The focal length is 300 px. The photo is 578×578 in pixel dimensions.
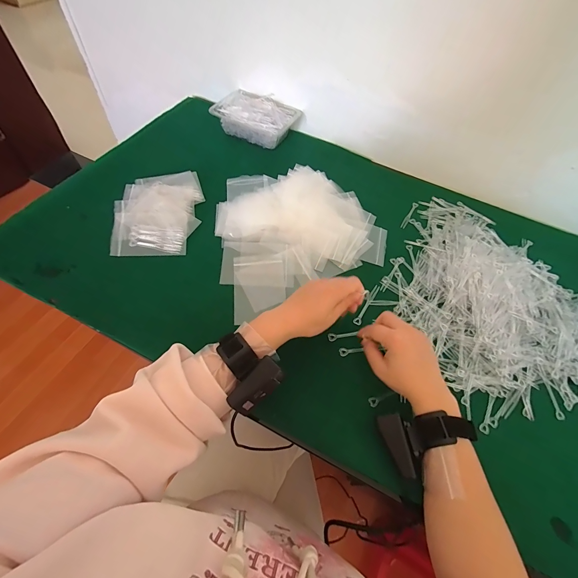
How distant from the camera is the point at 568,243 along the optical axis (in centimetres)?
61.3

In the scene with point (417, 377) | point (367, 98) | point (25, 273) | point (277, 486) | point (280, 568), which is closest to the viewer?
point (280, 568)

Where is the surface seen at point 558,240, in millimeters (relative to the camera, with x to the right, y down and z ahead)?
(549, -99, 615)

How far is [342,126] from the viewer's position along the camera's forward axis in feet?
2.30

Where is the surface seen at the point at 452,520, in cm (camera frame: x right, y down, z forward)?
(16.8, 23.8, 31.1)

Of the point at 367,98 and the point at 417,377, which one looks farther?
the point at 367,98

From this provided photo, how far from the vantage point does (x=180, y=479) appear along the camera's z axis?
1.601ft

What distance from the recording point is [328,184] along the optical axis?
0.60 meters

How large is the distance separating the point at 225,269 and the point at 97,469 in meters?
0.31

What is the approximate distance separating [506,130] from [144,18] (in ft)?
3.05

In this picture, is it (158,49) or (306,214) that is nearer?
(306,214)

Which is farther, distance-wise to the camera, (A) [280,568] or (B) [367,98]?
(B) [367,98]

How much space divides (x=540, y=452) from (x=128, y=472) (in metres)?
0.51

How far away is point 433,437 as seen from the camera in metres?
0.34

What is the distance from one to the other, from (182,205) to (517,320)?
59.2cm

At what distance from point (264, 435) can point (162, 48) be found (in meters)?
1.06

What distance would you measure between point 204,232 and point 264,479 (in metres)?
0.43

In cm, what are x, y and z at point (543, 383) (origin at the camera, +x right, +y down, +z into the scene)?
(36.7, 13.6, 43.7)

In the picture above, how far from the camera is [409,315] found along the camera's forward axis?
48.1cm

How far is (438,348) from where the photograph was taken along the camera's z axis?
457mm

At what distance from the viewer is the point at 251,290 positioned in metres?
0.48

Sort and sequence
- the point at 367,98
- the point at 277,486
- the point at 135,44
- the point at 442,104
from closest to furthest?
1. the point at 277,486
2. the point at 442,104
3. the point at 367,98
4. the point at 135,44

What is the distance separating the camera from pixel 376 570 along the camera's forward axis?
2.585 feet
